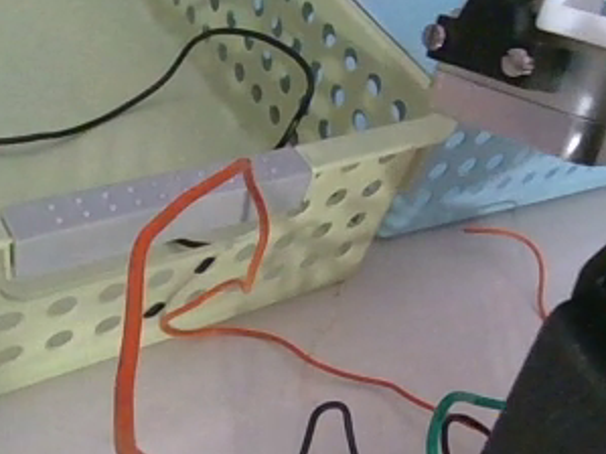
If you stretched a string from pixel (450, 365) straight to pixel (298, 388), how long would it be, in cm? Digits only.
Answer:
6.0
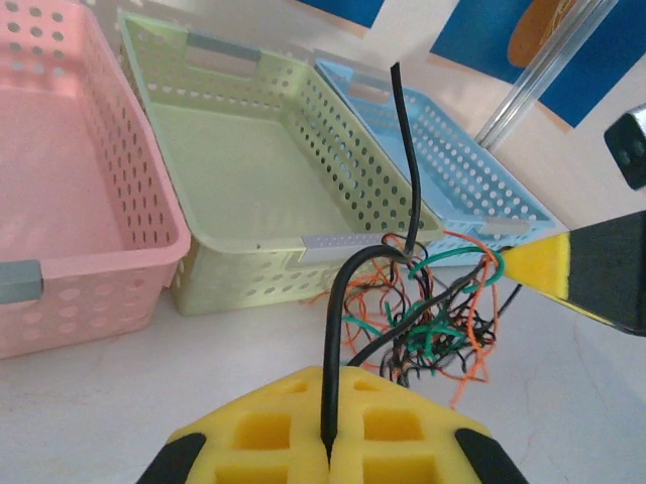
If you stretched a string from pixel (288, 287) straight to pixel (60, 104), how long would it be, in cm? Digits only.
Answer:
27.0
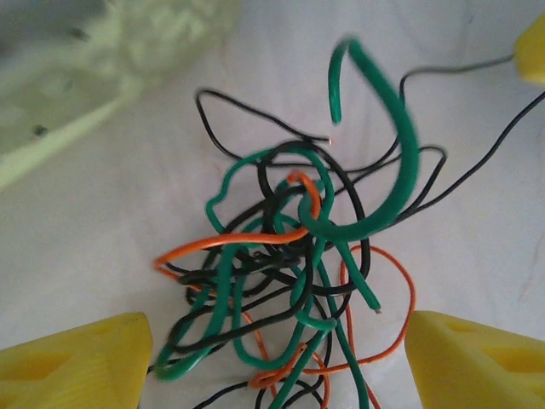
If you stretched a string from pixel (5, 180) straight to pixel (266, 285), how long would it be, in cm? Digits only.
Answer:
9.9
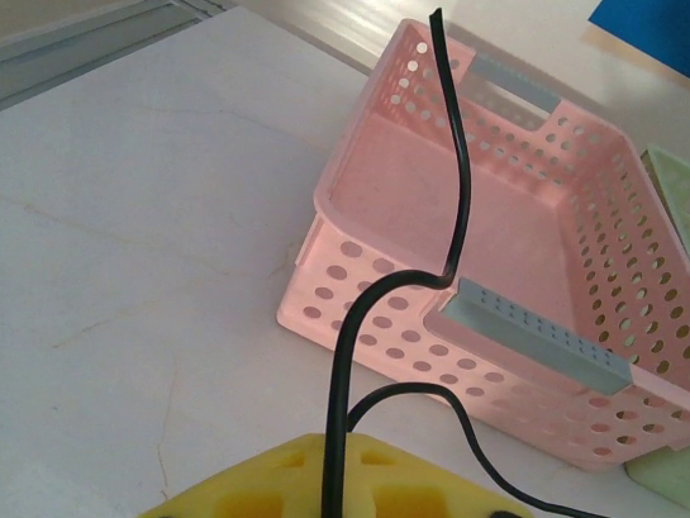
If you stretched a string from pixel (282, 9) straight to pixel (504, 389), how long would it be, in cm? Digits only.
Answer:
46.2
